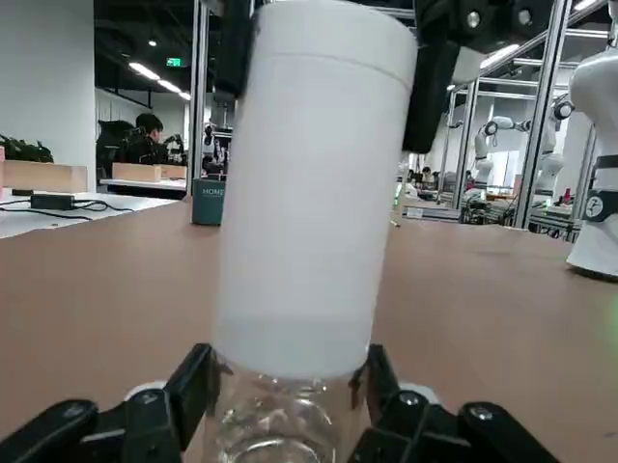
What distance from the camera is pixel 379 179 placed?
118 mm

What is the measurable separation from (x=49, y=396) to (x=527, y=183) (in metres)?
1.53

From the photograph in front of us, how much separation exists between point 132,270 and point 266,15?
1.373 feet

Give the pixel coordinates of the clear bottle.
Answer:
(275, 424)

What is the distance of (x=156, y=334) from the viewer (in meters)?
0.30

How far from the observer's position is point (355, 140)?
0.11 m

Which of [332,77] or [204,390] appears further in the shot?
[204,390]

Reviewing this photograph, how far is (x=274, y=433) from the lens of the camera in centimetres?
12.2

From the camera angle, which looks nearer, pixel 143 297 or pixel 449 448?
pixel 449 448

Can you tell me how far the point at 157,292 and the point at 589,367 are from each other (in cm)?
39.9

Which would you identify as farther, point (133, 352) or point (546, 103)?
point (546, 103)

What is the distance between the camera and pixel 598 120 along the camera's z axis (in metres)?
0.64

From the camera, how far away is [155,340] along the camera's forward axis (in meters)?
0.29

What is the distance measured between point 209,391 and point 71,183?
141.7 cm

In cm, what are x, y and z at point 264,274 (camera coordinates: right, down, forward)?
(-1.4, 1.2, 11.5)

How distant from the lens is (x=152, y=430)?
85 millimetres

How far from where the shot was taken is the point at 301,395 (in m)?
0.12

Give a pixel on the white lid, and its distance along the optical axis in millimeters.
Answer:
(309, 183), 111 millimeters

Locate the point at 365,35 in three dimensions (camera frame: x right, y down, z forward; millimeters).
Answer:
(16, -57, 105)
